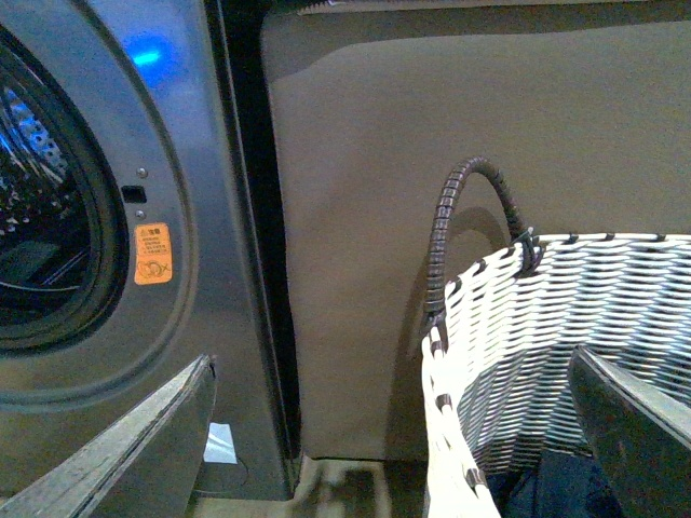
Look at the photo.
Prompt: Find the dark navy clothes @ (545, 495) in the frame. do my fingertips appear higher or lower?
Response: higher

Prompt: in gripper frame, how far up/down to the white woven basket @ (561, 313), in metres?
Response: down by 0.166 m

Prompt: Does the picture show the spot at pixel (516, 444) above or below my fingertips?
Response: below

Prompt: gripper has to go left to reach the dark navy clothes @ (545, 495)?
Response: nope

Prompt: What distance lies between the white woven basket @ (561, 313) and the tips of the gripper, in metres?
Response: 0.350 m

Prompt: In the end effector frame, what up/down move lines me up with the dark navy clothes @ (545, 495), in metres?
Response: down by 0.330 m

